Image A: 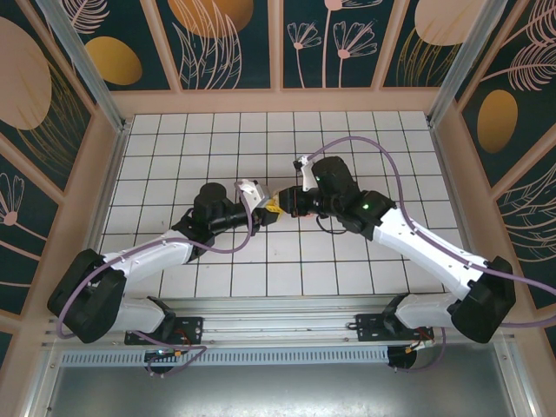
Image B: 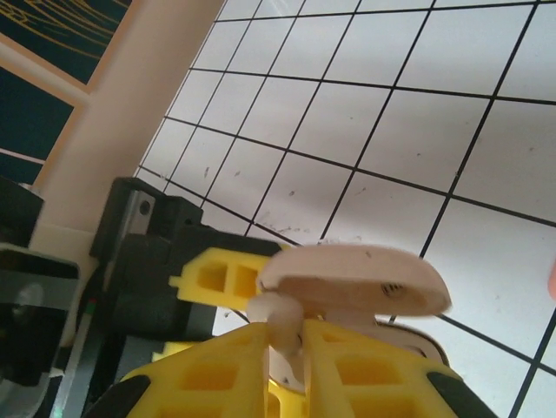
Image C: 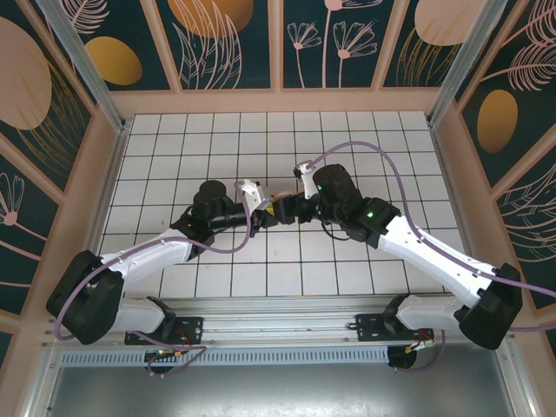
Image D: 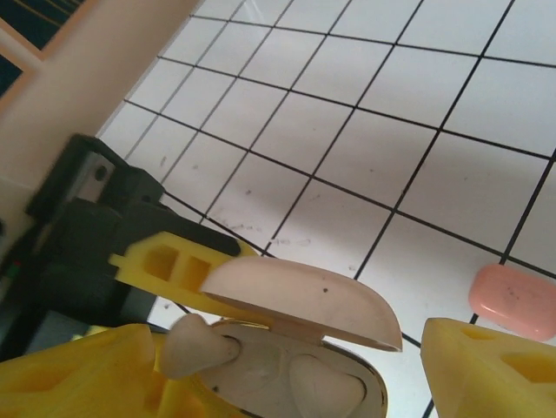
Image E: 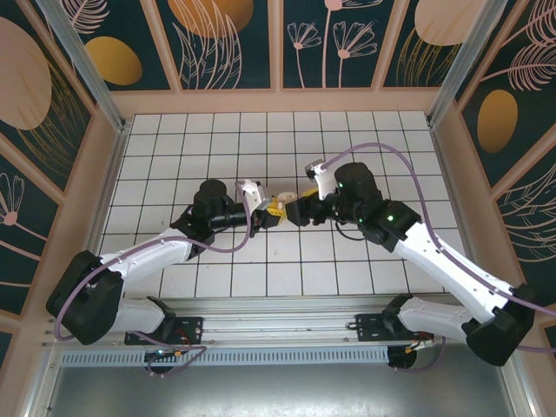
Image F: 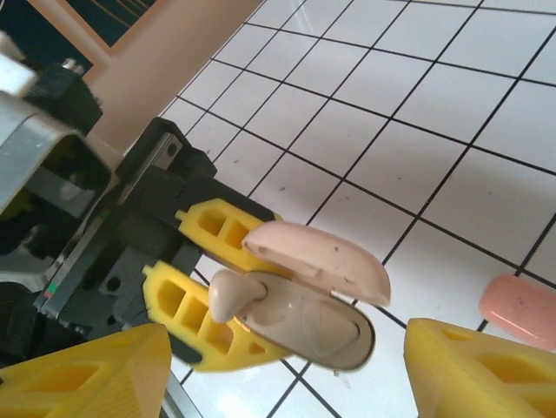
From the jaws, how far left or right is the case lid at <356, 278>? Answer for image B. right by 1.9 cm
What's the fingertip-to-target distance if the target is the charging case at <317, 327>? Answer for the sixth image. ~2.0 cm
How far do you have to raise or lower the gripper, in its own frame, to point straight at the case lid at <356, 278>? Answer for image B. up by 1.6 cm
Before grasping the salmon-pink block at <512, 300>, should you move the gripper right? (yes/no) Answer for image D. yes
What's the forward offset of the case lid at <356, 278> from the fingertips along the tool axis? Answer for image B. ~0.5 cm
